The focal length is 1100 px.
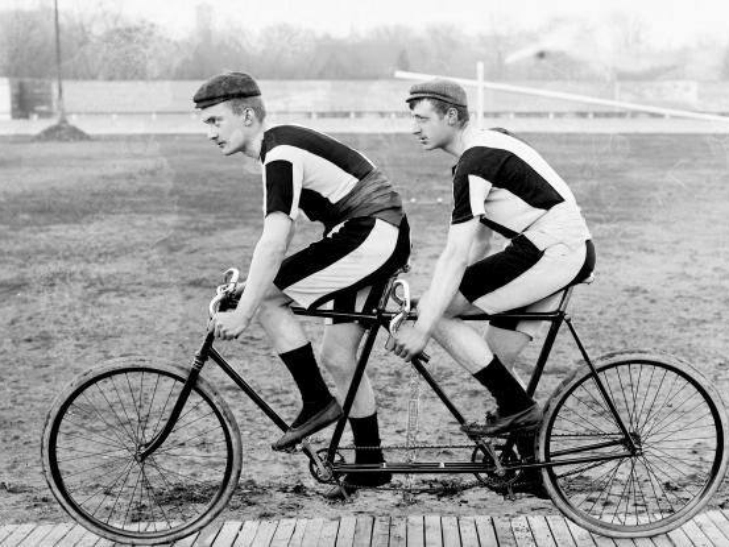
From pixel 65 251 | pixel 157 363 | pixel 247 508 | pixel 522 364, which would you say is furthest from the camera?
pixel 65 251

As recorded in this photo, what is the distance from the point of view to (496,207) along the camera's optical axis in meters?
3.71

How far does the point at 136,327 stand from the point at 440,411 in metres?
4.44

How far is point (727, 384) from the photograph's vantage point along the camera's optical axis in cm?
788

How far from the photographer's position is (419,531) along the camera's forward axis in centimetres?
398

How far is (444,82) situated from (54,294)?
33.0 feet

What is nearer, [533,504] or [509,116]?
[533,504]

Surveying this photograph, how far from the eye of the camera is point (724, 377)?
26.6 ft

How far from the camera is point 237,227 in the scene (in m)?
17.7

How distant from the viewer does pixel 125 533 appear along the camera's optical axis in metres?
3.83

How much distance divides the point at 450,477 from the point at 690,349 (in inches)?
159

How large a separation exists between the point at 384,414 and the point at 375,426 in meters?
3.16

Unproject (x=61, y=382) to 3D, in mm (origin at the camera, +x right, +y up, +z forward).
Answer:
(-2351, -848, 8563)

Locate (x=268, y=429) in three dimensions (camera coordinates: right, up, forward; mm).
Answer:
(-591, -955, 6760)

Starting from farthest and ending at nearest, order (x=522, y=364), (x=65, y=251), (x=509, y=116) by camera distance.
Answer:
(x=509, y=116) > (x=65, y=251) > (x=522, y=364)

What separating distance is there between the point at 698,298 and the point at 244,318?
897 cm

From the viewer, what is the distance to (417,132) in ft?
12.3

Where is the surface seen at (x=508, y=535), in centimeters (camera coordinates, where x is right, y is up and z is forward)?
(52, -94, 394)

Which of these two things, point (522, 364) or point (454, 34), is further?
point (454, 34)

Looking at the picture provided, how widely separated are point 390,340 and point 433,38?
2784cm

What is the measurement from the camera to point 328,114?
1272 inches

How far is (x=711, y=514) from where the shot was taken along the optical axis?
4155mm

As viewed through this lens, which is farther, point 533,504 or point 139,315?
point 139,315
